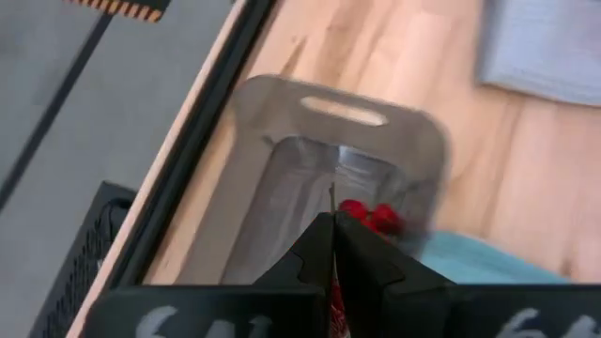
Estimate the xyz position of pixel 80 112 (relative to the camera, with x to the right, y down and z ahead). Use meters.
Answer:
(-1.033, -0.277, 1.393)

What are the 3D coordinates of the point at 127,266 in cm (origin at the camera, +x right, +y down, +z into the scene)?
(-14.9, 7.9, 25.4)

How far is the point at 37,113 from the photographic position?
143.8cm

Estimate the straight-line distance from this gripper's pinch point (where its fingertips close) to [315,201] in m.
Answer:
0.14

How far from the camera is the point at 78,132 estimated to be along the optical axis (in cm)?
136.7

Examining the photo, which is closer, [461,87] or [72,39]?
[461,87]

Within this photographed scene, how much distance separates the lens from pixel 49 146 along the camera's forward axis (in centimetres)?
137.8

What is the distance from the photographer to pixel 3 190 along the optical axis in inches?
53.83

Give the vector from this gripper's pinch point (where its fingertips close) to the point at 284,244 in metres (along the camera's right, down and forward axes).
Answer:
(-0.026, 0.040, 0.138)

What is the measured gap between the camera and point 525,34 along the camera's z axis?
0.24 meters

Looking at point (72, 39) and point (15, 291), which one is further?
point (72, 39)

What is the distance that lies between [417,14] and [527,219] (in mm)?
199

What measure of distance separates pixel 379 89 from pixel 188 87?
1.23 meters

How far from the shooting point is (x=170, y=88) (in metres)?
1.33

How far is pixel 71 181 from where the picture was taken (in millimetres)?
1312

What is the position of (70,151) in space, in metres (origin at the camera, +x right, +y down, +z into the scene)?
(-1.042, -0.092, 1.349)

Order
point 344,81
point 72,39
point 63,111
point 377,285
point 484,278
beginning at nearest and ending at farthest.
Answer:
point 377,285
point 484,278
point 344,81
point 63,111
point 72,39

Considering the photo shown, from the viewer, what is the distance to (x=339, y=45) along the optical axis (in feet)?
0.94

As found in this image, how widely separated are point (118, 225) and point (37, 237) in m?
1.07

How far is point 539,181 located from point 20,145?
192.0cm

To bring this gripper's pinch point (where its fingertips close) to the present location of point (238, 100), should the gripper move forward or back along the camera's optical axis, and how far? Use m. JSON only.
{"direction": "forward", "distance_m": 0.096}

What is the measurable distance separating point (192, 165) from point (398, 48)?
8.45 inches

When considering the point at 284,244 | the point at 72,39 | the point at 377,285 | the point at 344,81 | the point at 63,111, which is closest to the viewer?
the point at 377,285

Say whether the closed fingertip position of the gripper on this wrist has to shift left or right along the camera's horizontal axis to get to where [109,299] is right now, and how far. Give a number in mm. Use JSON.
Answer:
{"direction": "left", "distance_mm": 33}

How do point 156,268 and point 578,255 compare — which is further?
point 156,268

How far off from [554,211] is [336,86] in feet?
0.64

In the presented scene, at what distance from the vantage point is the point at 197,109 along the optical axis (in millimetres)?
275
